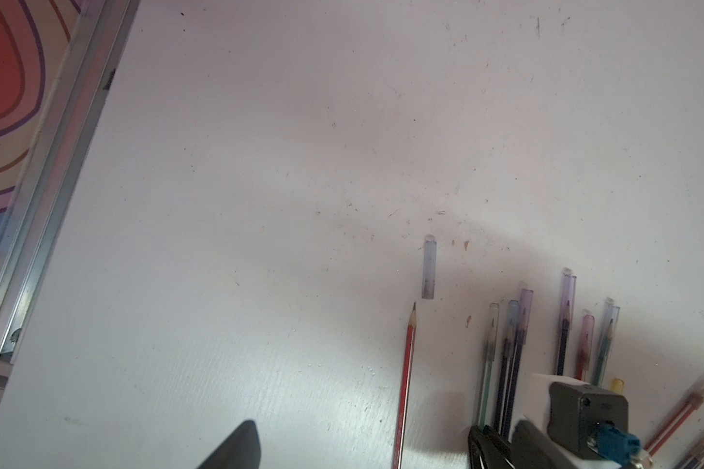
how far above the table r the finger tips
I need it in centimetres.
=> 18.3
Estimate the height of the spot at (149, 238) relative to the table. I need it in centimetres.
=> 0.0
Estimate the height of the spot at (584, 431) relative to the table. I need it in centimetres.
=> 12.5
